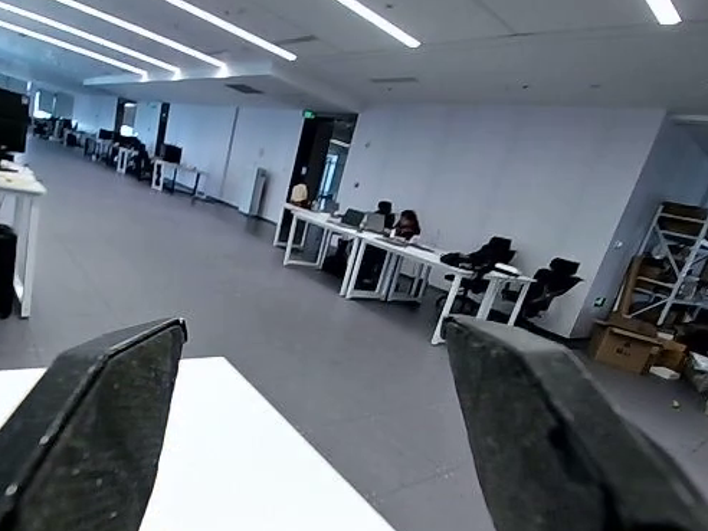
Input: Find the distance between the spot at pixel <107, 402> and the camera. (Unit: m) No need to be exact.
Output: 0.06m
Input: I need the actual distance from the spot at pixel <177, 344> to the spot at pixel <484, 448>, not the on-screen one. (Unit: m) No need to be exact.
Output: 0.07m
Input: Camera-to-spot at pixel <484, 448> range? (Unit: m) No need to be exact.
Output: 0.08m
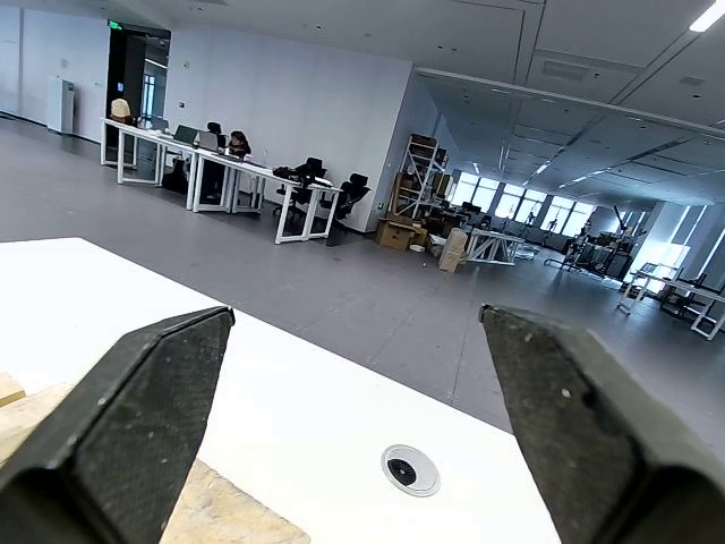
Input: Find the distance between the spot at pixel <19, 303> and the camera. (Unit: m) No need to be exact.
Output: 0.42m
Input: I need the actual distance from the spot at pixel <339, 509> to the spot at pixel <519, 423>, not the on-screen one. (Unit: m) No need to be exact.
Output: 0.26m
Input: Camera-to-spot at pixel <321, 421> range? (Unit: m) No need to be exact.
Output: 0.37m
